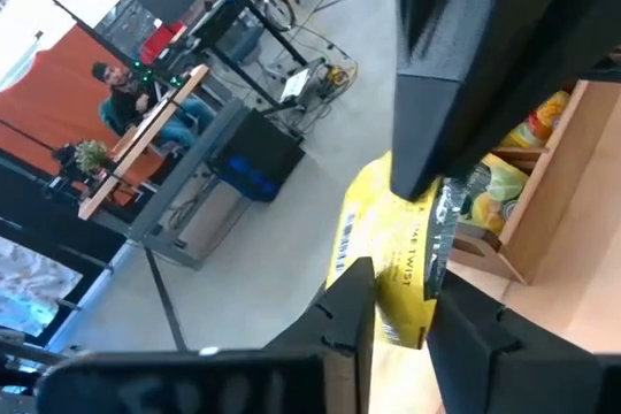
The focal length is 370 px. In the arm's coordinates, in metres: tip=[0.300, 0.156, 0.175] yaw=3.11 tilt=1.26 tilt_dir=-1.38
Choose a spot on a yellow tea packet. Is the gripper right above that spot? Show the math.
Yellow tea packet: at (392, 259)
Spot straight below the gripper: (401, 275)
Error right in the picture ≈ 0.003 m
Error up in the picture ≈ -0.002 m
Picture right, in the arm's axes = (cos(yaw), sin(yaw)) = (cos(3.11), sin(3.11)) = (-1.000, 0.032)
Picture up, in the arm's axes = (-sin(yaw), cos(yaw)) = (-0.032, -1.000)
Move = error right × picture right + error up × picture up = 0.003 × (-1.000, 0.032) + (-0.002) × (-0.032, -1.000) = (-0.003, 0.002) m
Target = tip + move = (0.300, 0.156) + (-0.003, 0.002) = (0.297, 0.158) m
Length of the move = √((-0.003)² + 0.002²) = 0.004 m
Lined up (within 0.02 m)? 0.004 < 0.02, so yes
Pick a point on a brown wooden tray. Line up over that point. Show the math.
Brown wooden tray: at (536, 200)
Spot straight below the gripper: (401, 275)
Error right in the picture ≈ 0.043 m
Error up in the picture ≈ 0.121 m
Picture right, in the arm's axes = (cos(yaw), sin(yaw)) = (cos(3.11), sin(3.11)) = (-1.000, 0.032)
Picture up, in the arm's axes = (-sin(yaw), cos(yaw)) = (-0.032, -1.000)
Move = error right × picture right + error up × picture up = 0.043 × (-1.000, 0.032) + 0.121 × (-0.032, -1.000) = (-0.047, -0.120) m
Target = tip + move = (0.300, 0.156) + (-0.047, -0.120) = (0.253, 0.036) m
Length of the move = √((-0.047)² + (-0.120)²) = 0.129 m
Lined up before moving (within 0.02 m)? 0.129 ≥ 0.02, so no
